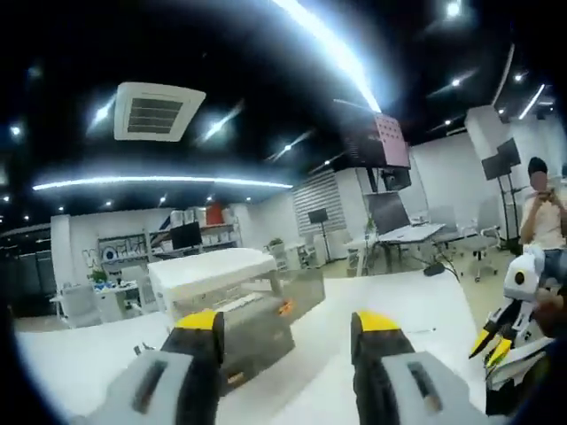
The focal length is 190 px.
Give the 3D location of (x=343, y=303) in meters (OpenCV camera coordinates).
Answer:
(0.191, 0.271, 0.579)

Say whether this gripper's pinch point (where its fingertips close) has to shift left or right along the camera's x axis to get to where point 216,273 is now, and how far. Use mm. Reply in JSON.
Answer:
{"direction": "left", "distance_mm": 114}

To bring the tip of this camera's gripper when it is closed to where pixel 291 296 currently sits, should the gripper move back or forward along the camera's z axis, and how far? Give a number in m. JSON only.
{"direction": "forward", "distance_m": 0.123}

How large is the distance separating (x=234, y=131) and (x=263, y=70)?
124.5 centimetres

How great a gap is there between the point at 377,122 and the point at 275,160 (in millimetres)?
3406

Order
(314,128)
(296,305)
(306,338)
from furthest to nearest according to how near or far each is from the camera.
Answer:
(314,128) → (306,338) → (296,305)

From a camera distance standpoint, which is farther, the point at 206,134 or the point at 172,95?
the point at 206,134

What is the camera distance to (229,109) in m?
2.120

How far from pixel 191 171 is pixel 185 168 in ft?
0.605

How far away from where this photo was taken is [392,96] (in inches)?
87.63

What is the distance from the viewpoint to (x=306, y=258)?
455.5 centimetres

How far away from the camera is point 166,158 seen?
2.665 metres

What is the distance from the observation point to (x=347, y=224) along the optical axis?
490.6cm

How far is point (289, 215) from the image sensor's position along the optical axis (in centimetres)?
565.0

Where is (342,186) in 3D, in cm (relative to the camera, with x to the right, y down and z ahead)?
(152.6, -104.9, 495.7)

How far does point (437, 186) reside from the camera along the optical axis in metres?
3.391

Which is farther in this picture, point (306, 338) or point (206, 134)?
point (206, 134)

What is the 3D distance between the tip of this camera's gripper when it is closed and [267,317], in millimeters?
105

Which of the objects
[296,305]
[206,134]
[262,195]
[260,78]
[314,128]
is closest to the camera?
[296,305]

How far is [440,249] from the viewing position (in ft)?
8.913

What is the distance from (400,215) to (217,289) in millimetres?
1004

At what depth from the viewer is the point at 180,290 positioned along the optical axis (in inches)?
8.76

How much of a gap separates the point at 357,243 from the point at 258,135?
234.9 cm

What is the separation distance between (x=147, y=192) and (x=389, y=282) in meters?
4.979

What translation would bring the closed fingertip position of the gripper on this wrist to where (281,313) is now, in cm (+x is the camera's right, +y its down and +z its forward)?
(-0.5, 6.4, 9.5)

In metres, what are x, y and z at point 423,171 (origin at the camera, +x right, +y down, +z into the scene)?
(3.393, -1.315, 3.594)
